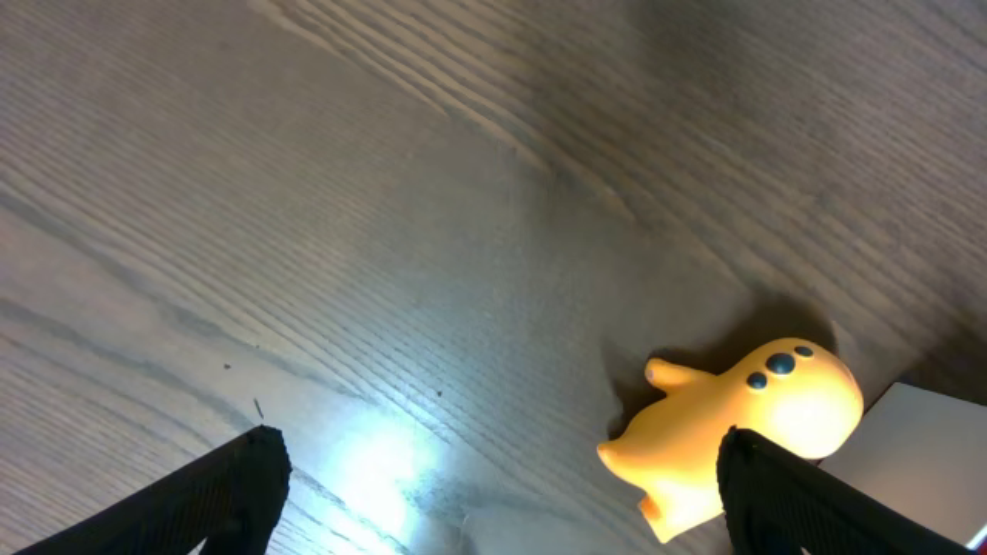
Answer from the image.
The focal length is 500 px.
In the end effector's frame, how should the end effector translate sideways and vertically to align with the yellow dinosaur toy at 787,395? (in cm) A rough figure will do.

The gripper should go 15 centimetres to the right and 10 centimetres down.

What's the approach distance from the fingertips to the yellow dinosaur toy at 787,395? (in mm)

133 millimetres from the fingertips.

